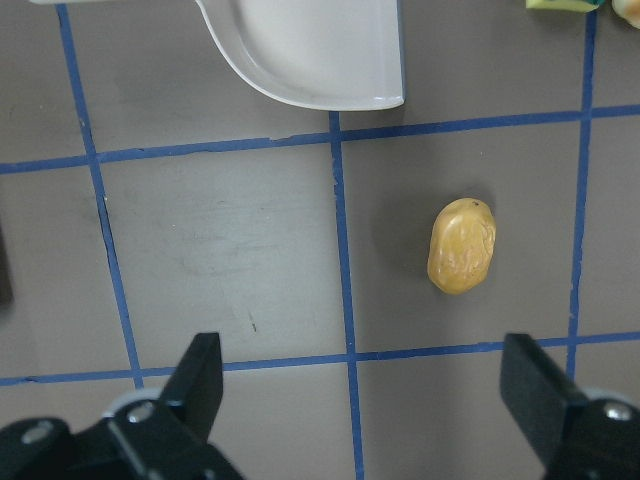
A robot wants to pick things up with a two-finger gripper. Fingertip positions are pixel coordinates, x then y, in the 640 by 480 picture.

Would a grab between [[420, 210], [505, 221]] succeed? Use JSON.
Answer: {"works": true}

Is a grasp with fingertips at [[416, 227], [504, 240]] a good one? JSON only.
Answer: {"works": true}

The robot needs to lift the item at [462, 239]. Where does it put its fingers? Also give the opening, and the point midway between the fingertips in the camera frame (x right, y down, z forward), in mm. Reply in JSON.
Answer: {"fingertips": [[416, 233], [498, 254]], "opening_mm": 84, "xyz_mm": [130, 5, 452]}

